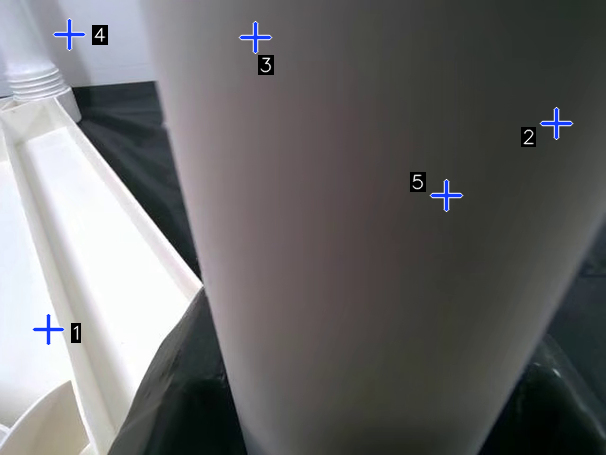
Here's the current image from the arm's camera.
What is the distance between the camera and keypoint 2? Approx. 4.1 cm
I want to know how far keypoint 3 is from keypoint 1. Approx. 21.4 cm
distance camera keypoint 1 Approx. 19.6 cm
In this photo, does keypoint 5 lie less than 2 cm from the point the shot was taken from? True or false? False
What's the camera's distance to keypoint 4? Approx. 44.4 cm
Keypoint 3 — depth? Approx. 4.1 cm
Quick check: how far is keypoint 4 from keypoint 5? Approx. 53.9 cm
